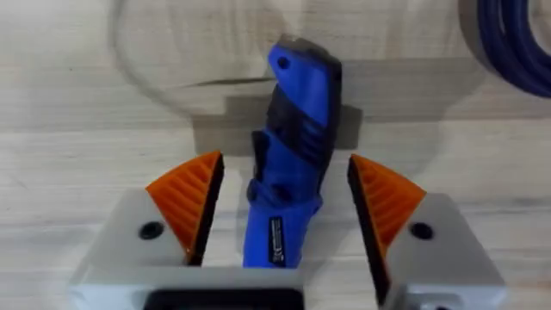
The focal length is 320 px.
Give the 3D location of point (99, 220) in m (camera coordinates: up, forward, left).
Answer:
(-0.059, 0.266, 0.152)

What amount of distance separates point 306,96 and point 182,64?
3.33 inches

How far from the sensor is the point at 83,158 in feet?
0.769

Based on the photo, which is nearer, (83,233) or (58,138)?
(58,138)

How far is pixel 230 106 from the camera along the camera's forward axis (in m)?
0.217

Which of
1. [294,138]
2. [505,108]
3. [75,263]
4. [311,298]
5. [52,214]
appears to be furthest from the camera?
[311,298]

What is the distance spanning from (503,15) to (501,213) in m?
0.175

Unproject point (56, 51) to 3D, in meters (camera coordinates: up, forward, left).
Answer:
(0.061, 0.195, 0.138)

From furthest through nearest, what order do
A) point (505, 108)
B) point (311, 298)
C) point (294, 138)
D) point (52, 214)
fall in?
point (311, 298)
point (52, 214)
point (505, 108)
point (294, 138)

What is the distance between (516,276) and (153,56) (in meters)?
0.392

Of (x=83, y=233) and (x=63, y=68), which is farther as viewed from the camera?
(x=83, y=233)

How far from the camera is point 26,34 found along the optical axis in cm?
19.0

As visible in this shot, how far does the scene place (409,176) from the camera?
252 mm

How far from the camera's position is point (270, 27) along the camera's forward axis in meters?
0.192

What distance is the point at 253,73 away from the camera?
0.677ft

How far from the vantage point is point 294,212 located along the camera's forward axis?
0.705 ft

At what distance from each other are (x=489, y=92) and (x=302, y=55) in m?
0.141

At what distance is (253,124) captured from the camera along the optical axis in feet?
0.737

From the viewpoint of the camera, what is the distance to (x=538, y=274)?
12.57 inches

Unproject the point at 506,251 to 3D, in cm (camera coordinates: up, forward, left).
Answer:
(-9.6, 30.0, -21.7)

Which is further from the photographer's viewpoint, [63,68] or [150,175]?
[150,175]

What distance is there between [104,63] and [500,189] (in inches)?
12.34

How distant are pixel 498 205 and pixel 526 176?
1.26 inches
